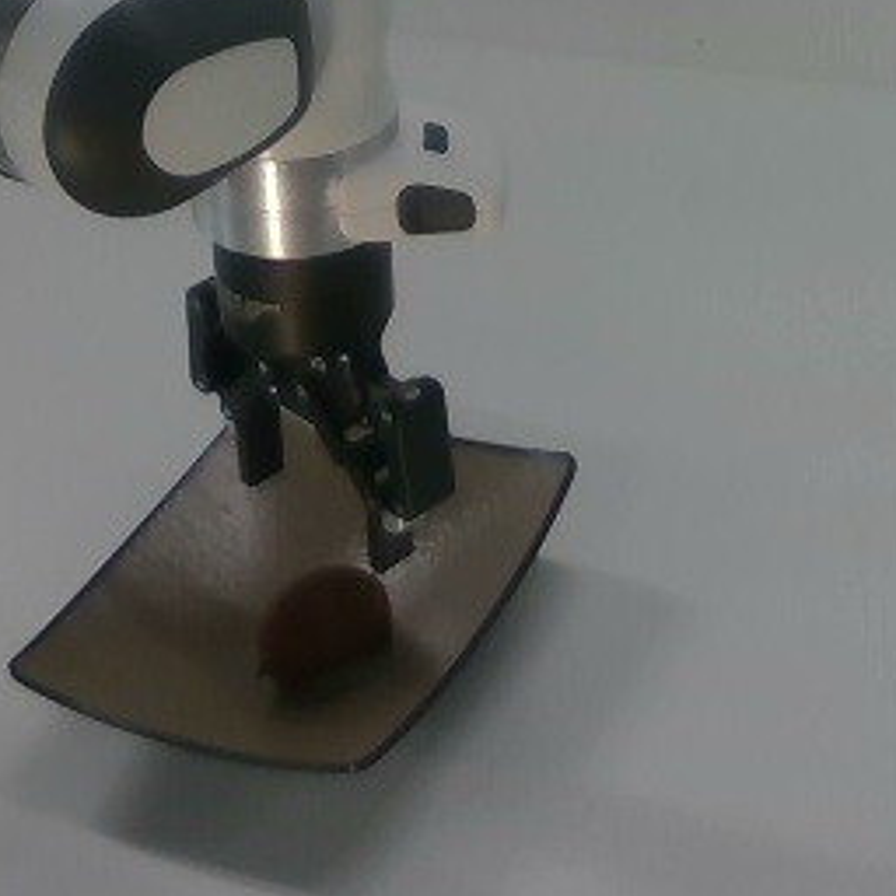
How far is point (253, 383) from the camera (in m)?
0.942
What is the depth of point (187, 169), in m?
0.756
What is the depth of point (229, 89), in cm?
75.7
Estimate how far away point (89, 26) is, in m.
0.728
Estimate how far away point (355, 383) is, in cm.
90.1
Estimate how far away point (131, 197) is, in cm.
75.4
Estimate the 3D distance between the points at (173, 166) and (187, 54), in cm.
4.2
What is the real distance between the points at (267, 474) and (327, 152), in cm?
23.2
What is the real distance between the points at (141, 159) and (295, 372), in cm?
20.7
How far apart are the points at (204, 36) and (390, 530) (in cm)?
28.2
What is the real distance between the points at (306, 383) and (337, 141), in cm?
13.1
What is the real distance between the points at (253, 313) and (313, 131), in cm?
9.6
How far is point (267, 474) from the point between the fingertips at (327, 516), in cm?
4.2
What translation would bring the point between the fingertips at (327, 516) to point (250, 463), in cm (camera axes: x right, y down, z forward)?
-3.7, -2.3, 1.0
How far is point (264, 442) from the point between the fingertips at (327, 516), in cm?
4.7
